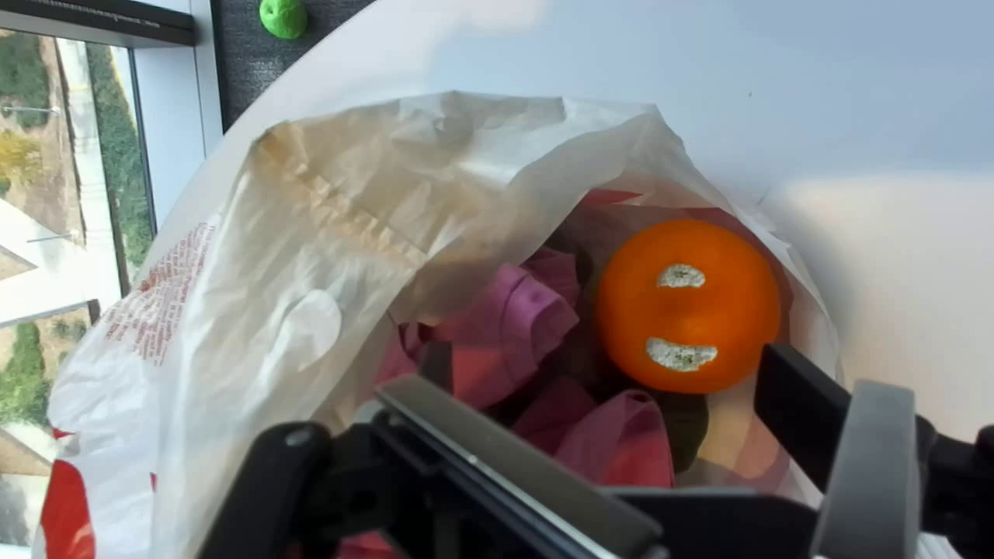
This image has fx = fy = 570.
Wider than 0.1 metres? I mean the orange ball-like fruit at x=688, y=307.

Nope

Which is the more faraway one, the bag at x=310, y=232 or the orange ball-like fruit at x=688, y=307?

orange ball-like fruit

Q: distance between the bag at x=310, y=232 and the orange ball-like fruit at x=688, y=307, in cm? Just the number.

14.3

